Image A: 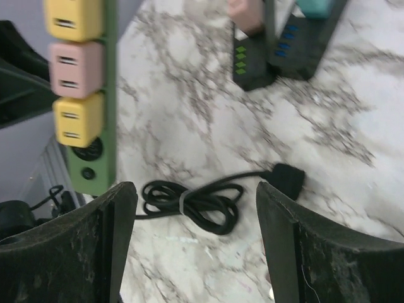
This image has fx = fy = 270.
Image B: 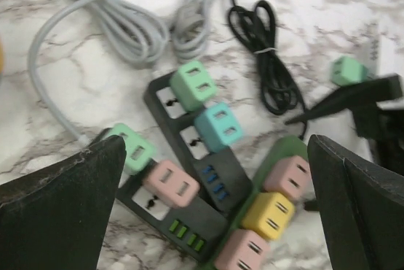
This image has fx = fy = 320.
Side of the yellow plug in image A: left.
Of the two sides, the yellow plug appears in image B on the right.
